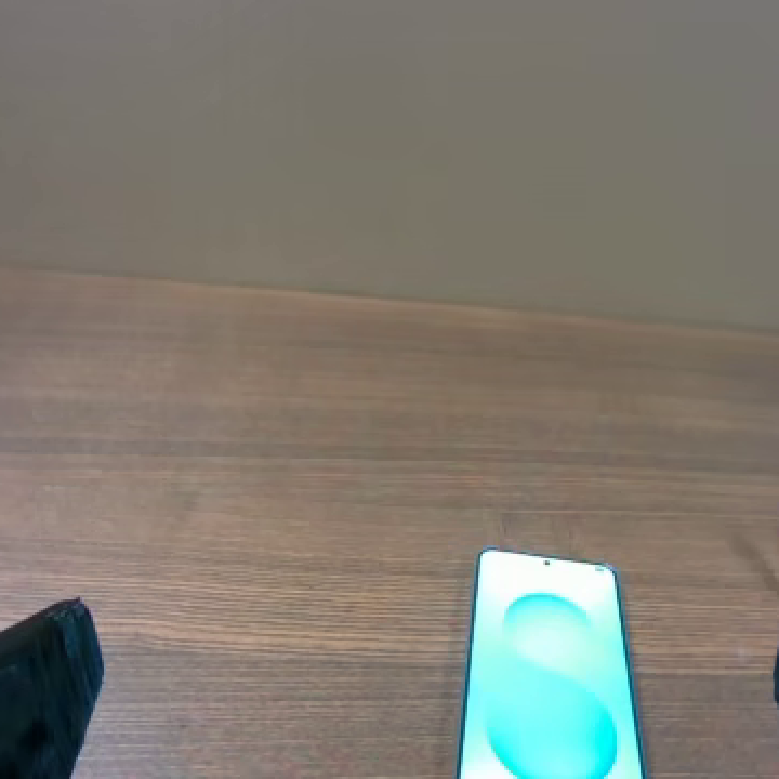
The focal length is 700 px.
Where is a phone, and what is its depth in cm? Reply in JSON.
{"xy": [550, 721], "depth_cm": 27.1}
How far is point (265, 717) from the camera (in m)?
0.27
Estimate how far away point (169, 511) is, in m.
0.36
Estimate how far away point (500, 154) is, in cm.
56.7
